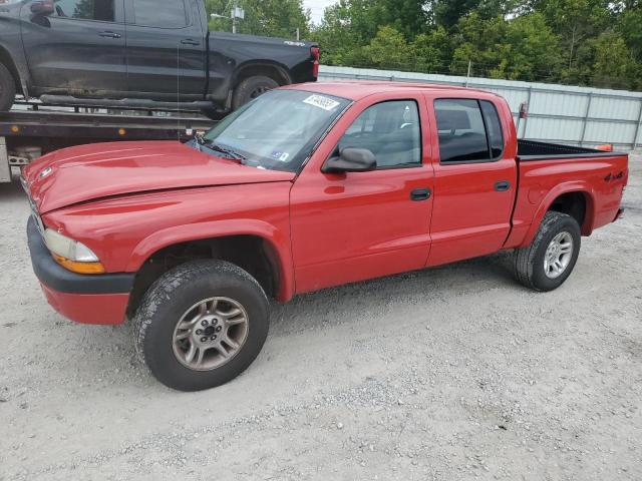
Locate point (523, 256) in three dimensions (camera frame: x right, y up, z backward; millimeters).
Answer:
(1833, -141, -4746)

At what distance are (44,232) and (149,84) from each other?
5357mm

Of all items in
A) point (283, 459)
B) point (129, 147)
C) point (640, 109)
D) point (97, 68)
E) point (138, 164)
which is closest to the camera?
point (283, 459)

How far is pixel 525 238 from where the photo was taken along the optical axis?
4570mm

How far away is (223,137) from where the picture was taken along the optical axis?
3926 millimetres

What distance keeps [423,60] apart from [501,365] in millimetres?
31565

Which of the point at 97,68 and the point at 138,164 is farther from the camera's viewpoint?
the point at 97,68

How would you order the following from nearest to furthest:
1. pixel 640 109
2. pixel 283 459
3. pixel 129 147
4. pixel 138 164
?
1. pixel 283 459
2. pixel 138 164
3. pixel 129 147
4. pixel 640 109

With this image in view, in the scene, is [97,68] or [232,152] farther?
[97,68]

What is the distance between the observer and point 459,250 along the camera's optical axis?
13.5 ft

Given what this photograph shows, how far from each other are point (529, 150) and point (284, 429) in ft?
13.7

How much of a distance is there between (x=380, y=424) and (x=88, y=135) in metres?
6.14

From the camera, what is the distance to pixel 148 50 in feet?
24.3

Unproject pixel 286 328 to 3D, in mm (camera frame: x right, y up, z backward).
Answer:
(-261, -661, -3939)

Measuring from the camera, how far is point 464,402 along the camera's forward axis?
3125 mm

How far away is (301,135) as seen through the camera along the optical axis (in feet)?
11.3

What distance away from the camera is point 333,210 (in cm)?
332

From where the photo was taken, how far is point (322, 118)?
11.3 feet

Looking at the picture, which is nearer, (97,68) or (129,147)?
(129,147)

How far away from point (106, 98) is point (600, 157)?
633cm

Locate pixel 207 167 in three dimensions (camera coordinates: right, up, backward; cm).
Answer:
(-69, 44, -319)

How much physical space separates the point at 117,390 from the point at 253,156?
1.67 meters

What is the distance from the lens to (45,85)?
22.9 feet
